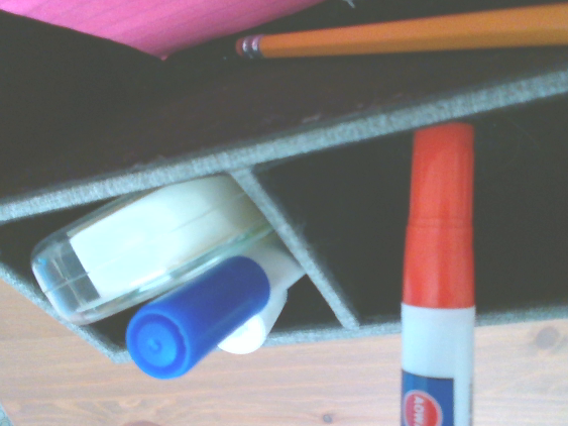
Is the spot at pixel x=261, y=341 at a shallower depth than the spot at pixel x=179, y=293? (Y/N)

N

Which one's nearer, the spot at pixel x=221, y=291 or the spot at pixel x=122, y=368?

the spot at pixel x=221, y=291

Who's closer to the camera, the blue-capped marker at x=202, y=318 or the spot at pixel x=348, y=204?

the blue-capped marker at x=202, y=318

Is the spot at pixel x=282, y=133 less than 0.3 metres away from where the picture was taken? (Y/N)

Y

